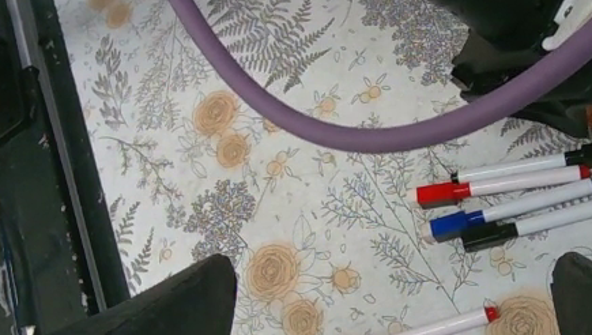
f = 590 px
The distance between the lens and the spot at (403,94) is 414 millimetres.
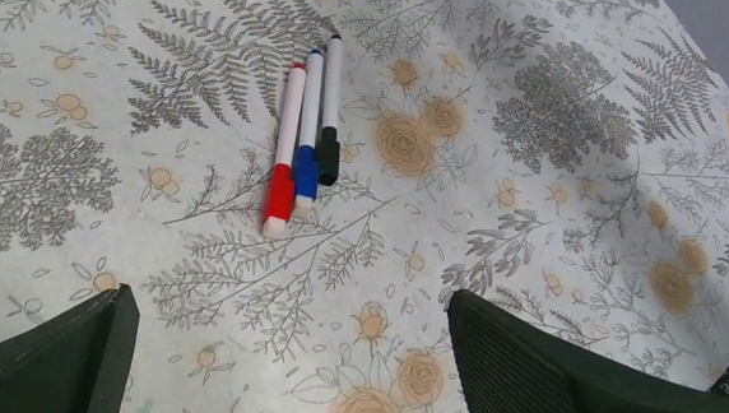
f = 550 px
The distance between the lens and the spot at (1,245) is 224 millimetres.
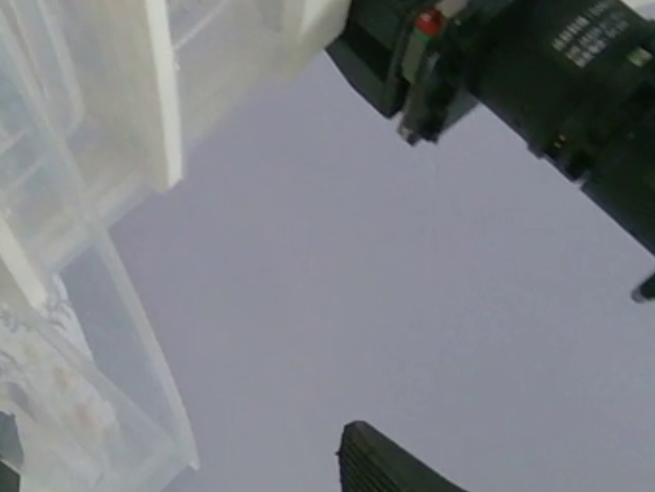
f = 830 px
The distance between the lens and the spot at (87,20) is 183 millimetres.
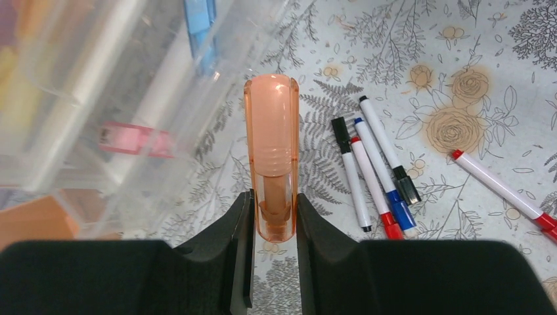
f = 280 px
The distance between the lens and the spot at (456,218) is 229 millimetres.
